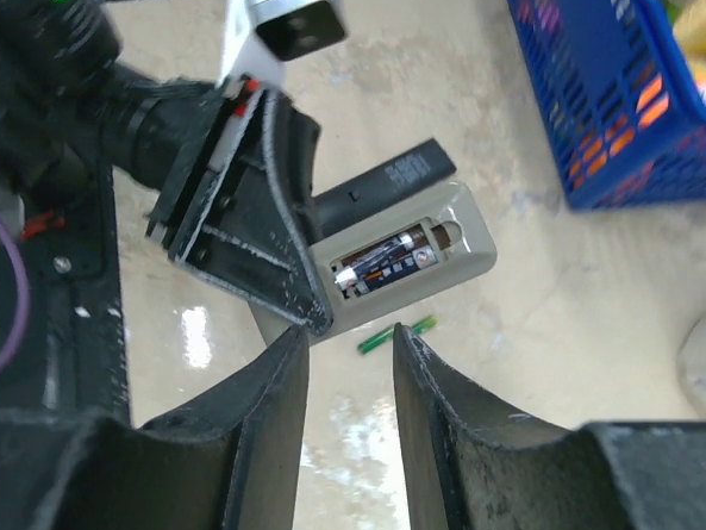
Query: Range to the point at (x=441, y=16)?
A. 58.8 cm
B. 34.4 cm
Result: A. 58.8 cm
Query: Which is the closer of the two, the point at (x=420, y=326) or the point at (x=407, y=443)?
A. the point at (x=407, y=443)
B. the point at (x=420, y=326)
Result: A. the point at (x=407, y=443)
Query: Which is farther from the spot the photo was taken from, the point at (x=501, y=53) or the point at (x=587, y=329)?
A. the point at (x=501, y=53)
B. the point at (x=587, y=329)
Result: A. the point at (x=501, y=53)
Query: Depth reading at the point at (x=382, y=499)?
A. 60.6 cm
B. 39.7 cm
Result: B. 39.7 cm
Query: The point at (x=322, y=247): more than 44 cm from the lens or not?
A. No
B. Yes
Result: A. No
